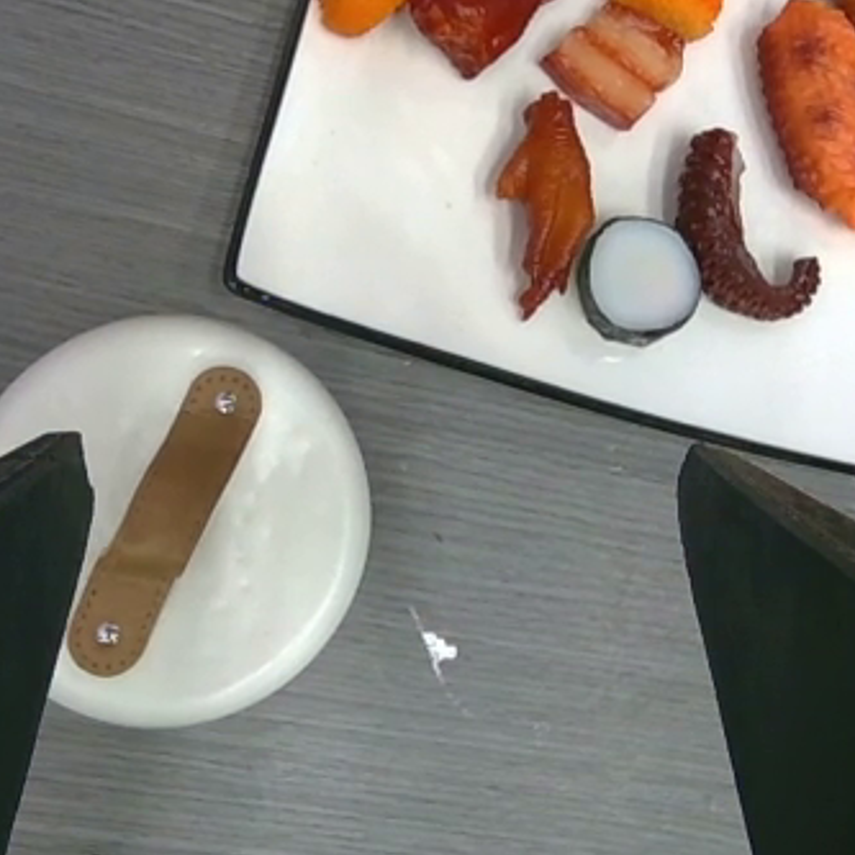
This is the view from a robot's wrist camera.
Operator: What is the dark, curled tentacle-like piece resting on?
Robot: It is resting on a white plate with a dark rim.
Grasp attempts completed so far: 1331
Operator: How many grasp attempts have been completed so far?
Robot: 1331 grasp attempts
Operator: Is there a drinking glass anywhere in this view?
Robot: No, there is no drinking glass in view.
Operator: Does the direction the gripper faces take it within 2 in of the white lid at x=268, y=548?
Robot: no
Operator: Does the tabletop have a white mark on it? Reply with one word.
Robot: Yes
